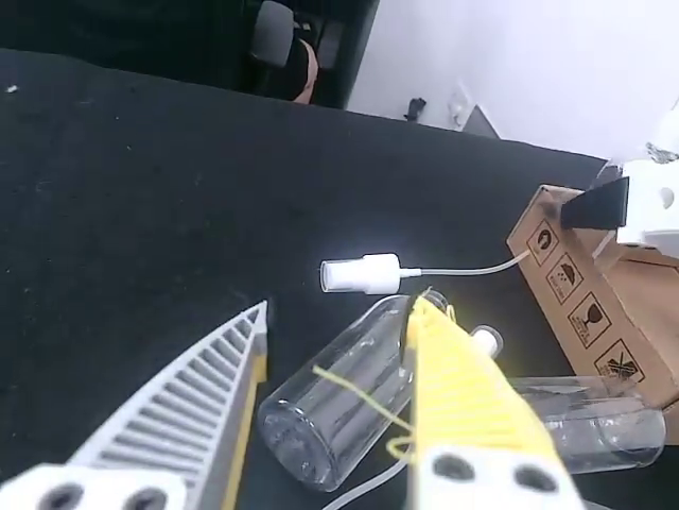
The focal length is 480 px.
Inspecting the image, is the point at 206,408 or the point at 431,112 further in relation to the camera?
the point at 431,112

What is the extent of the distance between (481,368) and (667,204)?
17.3 cm

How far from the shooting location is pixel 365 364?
19.9cm

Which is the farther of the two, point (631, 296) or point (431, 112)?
point (431, 112)

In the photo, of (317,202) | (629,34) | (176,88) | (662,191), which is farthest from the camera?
(629,34)

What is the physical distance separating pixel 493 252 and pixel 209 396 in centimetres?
28.1

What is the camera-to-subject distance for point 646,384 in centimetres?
23.2

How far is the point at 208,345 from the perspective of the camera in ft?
0.357

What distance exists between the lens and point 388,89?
76.81 inches

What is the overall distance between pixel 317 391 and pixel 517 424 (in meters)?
0.104

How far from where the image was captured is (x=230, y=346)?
0.110 meters

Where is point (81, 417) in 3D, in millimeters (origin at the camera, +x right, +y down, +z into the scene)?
(-96, 66, 190)

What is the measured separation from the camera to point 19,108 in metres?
0.320

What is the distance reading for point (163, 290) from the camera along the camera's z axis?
24.2cm

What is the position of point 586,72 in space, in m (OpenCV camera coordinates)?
(0.583, -0.392, 1.087)

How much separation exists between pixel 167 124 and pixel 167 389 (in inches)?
11.49

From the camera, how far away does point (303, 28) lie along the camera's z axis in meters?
1.767

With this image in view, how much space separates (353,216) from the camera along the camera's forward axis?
325 mm

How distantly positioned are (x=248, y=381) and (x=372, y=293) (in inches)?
6.62

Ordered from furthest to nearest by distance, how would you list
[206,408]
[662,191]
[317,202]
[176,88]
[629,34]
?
[629,34] > [176,88] > [317,202] > [662,191] > [206,408]

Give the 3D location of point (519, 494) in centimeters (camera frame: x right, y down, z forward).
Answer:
(2.9, 3.7, 7.2)

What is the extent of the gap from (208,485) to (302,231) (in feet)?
0.746
